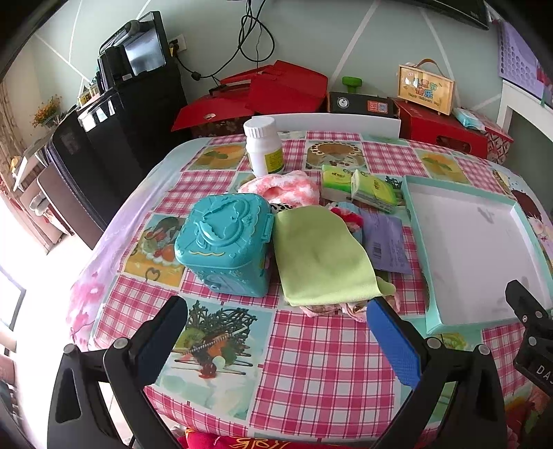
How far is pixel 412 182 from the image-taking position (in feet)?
0.896

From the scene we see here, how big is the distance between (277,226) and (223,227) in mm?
45

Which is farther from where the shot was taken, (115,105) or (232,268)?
(115,105)

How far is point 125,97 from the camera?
429mm

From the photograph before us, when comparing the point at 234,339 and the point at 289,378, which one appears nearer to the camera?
the point at 289,378

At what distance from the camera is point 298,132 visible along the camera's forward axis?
1.506ft

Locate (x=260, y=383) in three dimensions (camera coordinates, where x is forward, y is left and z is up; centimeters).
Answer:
(15.7, 1.4, -13.0)

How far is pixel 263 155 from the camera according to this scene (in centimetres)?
31.3

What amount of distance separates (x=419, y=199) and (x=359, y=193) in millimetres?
115

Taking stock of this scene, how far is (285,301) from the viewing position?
21.5 centimetres

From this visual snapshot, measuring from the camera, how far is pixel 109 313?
0.709 ft

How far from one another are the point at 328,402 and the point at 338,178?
0.909 ft

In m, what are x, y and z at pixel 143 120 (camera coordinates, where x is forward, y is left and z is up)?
(0.524, 0.439, 0.389)

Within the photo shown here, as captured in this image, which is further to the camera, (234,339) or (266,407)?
(234,339)

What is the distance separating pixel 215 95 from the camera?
61.6 cm

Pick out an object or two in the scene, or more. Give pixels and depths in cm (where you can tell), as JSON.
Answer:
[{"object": "green cloth", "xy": [319, 255], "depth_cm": 17.8}, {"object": "white bottle", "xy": [263, 147], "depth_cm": 30.3}, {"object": "chequered picture cloth", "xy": [311, 372], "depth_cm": 15.9}, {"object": "pink fluffy cloth", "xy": [282, 186], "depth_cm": 24.3}, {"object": "shallow teal-rimmed white tray", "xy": [414, 193], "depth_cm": 27.9}, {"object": "pale floral cloth", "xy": [331, 309]}]

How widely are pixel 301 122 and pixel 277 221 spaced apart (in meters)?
0.431

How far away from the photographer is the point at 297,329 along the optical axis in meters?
0.191
